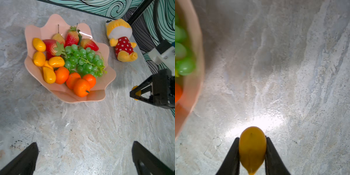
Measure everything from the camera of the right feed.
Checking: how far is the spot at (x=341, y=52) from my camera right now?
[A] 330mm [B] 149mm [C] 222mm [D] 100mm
B
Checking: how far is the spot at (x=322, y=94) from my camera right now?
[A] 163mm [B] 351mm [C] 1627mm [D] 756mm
A
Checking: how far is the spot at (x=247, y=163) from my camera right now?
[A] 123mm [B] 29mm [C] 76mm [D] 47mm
C
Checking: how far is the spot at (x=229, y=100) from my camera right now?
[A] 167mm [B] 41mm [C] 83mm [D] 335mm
A
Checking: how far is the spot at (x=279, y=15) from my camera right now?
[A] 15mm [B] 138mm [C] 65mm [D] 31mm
B
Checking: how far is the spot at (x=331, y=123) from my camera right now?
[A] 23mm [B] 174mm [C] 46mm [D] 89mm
B
